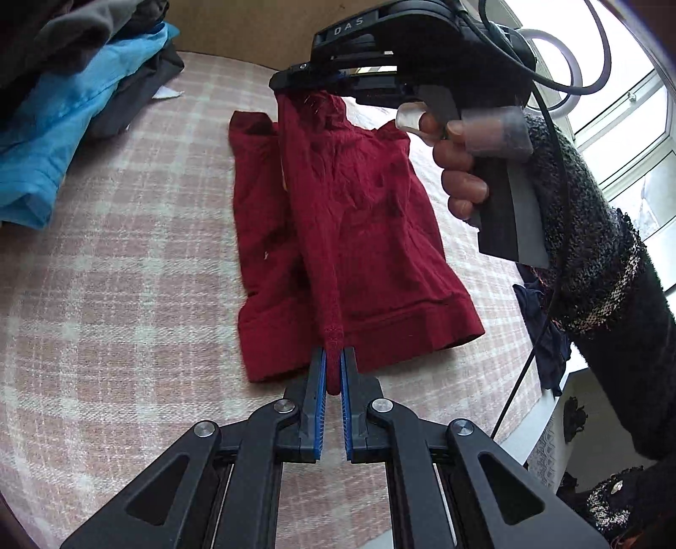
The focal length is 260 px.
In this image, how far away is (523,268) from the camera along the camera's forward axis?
467 millimetres

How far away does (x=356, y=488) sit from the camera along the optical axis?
12.3 centimetres

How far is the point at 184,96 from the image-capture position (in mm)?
182

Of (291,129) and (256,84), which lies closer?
(291,129)

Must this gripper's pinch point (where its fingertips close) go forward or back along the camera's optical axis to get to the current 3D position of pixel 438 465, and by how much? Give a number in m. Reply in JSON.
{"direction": "back", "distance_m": 0.070}

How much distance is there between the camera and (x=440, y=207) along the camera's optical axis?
0.34m

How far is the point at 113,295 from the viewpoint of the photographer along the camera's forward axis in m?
0.10

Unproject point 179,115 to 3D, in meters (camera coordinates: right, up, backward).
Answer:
(-0.143, 0.157, -0.169)

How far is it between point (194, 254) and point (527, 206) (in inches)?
7.13

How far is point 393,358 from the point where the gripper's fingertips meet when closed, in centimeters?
5.9

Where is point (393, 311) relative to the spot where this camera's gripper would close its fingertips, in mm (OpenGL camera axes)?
(41, 17, -46)

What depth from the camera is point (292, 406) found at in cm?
7.5

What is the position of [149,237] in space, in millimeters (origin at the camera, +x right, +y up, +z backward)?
(-109, 29, -123)

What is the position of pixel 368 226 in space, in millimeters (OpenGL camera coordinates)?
(26, 47, -198)

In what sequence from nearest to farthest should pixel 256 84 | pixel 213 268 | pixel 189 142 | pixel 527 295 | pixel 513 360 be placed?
pixel 213 268 < pixel 189 142 < pixel 256 84 < pixel 513 360 < pixel 527 295

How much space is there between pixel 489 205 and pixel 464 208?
0.51 inches

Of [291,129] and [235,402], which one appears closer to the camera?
[235,402]

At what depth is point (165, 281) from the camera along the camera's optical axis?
0.396 feet

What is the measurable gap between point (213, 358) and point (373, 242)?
136 mm

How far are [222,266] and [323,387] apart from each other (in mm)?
95

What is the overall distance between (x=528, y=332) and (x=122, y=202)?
1.852 feet

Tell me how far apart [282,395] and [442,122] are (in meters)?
0.17

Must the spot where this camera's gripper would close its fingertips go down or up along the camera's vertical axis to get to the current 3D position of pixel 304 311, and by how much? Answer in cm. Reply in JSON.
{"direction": "up", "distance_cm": 2.1}

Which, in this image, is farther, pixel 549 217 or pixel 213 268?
pixel 213 268

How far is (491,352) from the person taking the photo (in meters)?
0.26

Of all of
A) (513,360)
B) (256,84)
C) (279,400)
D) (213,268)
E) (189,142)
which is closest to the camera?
(279,400)

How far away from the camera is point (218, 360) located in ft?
0.40
